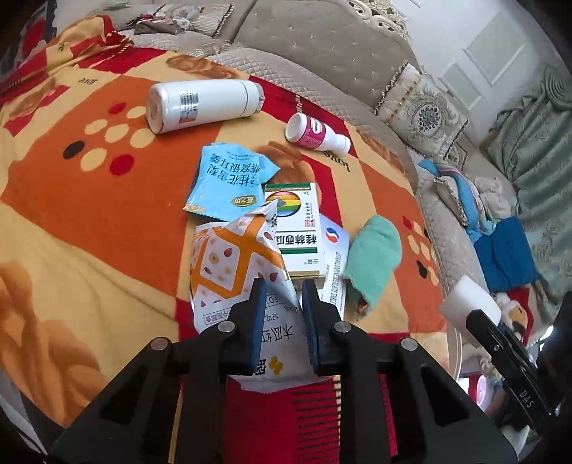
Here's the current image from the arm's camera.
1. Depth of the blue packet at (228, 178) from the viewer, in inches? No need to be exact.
8 inches.
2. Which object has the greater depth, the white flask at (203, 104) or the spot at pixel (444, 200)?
The spot at pixel (444, 200).
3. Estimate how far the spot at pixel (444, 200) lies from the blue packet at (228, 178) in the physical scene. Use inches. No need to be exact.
49 inches.
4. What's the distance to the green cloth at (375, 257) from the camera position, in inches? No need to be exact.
8 inches.
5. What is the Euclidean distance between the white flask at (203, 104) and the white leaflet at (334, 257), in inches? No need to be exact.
9 inches.
